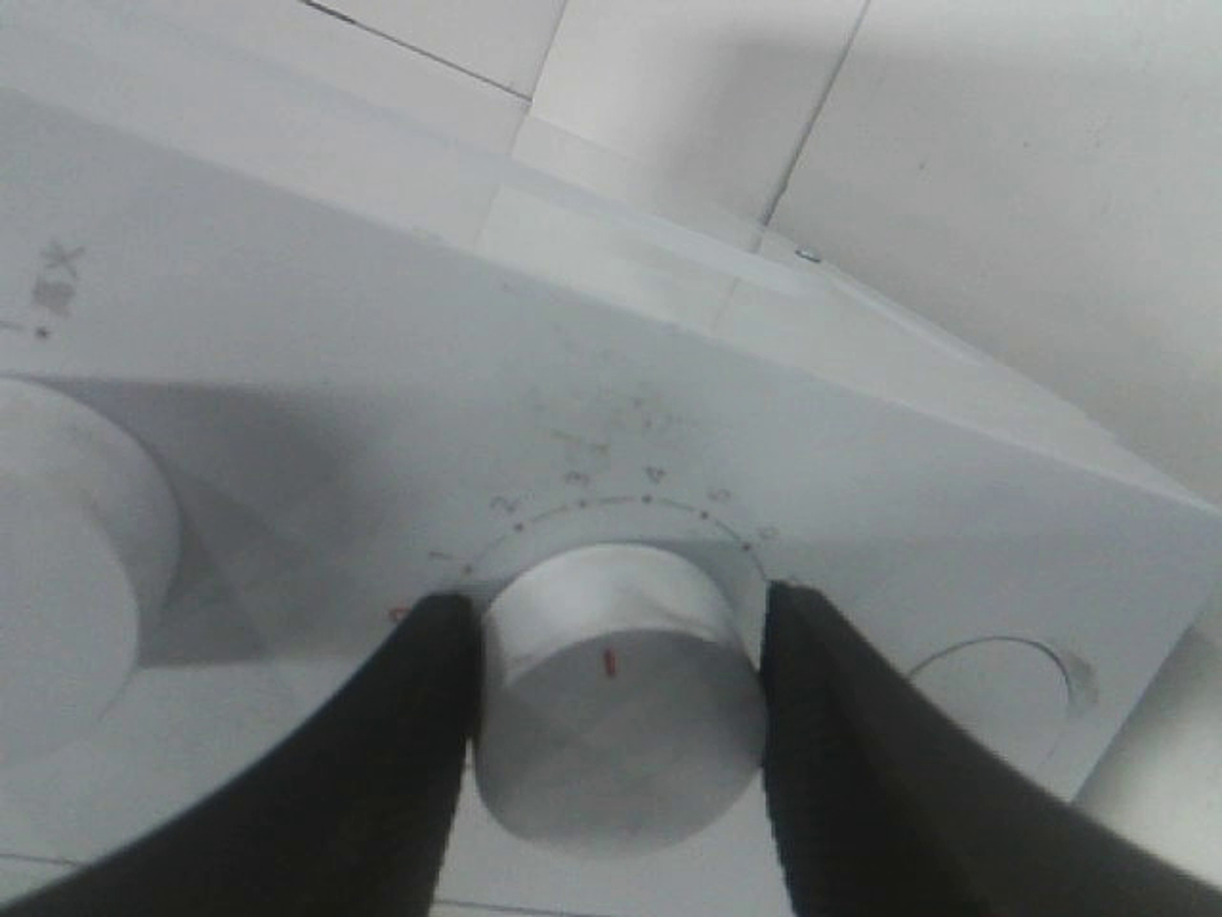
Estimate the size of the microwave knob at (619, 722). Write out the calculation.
True size ≈ 3.8 cm
Edge pixels: (619, 543), (619, 853)
Size in the image = 853 - 543 = 310 px
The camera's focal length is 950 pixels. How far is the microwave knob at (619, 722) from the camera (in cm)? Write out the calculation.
Depth = focal length * true size / size in the image = 950 * 3.8 / 310 = 11.6 cm
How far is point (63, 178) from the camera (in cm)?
9.5
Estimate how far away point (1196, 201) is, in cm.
20.0
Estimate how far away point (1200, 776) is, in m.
0.163
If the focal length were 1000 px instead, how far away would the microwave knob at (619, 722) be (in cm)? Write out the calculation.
Depth = focal length * true size / size in the image = 1000 * 3.8 / 310 = 12.3 cm
